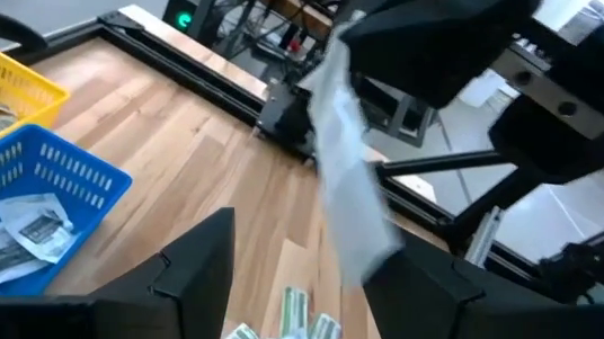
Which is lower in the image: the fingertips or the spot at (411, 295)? The spot at (411, 295) is lower in the image.
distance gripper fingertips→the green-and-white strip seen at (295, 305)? Something like 0.328 metres.
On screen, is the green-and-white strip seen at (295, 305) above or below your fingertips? The green-and-white strip seen at (295, 305) appears below the fingertips in the camera image.
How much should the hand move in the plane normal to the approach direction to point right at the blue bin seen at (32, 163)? In gripper coordinates, pointing the fingers straight at the blue bin seen at (32, 163) calls for a shift of 0.242 metres to the left and 0.064 metres down.
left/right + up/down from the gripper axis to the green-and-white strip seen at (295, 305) You'd move 0.025 metres to the right and 0.229 metres down.
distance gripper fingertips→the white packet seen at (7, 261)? Something like 0.296 metres.
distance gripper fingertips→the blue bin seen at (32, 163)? Something like 0.349 metres.
